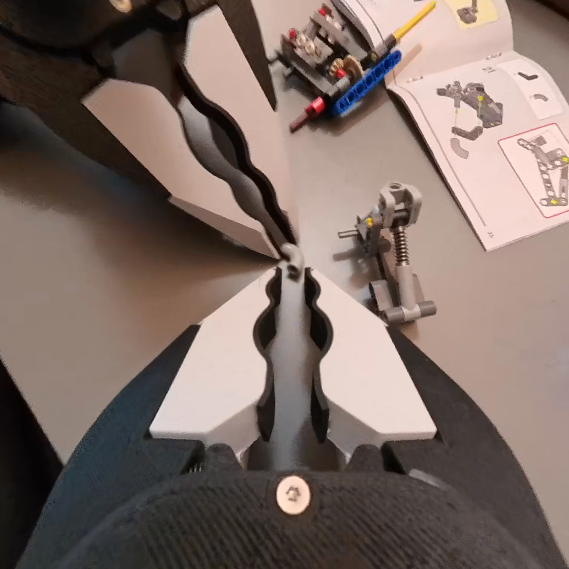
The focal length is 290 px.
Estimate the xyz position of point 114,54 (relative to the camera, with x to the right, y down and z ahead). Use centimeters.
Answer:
(-6.6, -9.0, 11.9)

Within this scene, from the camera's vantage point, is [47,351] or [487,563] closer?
[487,563]

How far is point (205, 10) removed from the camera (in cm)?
11.5

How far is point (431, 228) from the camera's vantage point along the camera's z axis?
171 millimetres

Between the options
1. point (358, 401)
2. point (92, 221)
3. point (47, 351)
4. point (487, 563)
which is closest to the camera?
point (487, 563)

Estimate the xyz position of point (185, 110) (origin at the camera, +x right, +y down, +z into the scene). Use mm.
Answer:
(-68, -120, 207)

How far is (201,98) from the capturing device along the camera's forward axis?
12.1 cm

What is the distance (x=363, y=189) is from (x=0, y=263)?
219mm

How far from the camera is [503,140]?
0.185 metres

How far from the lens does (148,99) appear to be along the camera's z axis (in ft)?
0.374

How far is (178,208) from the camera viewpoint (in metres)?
0.180

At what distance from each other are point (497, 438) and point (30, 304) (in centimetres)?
21.4

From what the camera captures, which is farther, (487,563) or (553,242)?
(553,242)

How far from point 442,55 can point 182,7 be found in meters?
0.186

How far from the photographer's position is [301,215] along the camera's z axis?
0.176 meters

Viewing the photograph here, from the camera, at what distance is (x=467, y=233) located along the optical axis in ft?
0.554

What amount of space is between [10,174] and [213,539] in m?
0.247

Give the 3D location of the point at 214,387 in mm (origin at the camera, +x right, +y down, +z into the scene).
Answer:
(-18, 27, 73)

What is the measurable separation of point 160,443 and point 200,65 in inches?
5.25

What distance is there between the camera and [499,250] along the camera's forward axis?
0.539 ft

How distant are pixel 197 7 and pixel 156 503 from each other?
156 millimetres

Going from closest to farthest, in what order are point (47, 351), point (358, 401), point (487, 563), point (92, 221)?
point (487, 563) → point (358, 401) → point (47, 351) → point (92, 221)

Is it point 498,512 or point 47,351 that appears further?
point 47,351
